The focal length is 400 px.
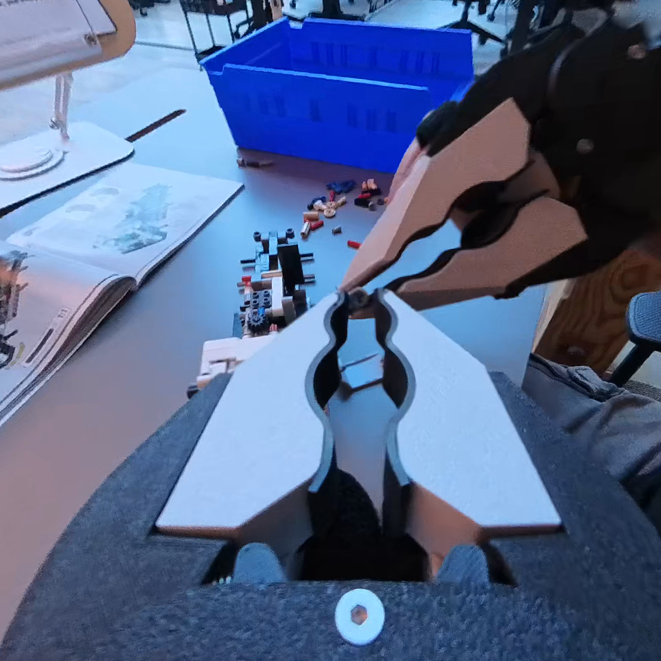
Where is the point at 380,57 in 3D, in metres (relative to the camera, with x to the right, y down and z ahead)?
(0.075, -0.392, 0.582)

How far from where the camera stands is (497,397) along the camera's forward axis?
86mm

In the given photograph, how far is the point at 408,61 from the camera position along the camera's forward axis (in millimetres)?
570

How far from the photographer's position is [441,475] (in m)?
0.070

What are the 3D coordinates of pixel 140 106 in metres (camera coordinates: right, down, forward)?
(-0.302, -0.360, 0.690)

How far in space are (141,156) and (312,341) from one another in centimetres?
57.6

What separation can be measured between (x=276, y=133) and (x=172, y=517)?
539mm

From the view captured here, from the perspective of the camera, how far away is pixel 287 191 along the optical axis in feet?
1.603

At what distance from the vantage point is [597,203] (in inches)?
6.13

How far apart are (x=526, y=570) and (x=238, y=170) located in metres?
0.549

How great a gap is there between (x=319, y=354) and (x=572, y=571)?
67 millimetres

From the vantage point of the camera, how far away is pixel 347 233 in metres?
0.427

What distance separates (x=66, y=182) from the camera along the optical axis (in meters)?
0.539

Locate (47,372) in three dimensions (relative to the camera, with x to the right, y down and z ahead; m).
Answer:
(-0.218, 0.034, 0.335)

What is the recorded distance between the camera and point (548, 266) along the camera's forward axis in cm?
15.6

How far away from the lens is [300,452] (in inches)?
3.01
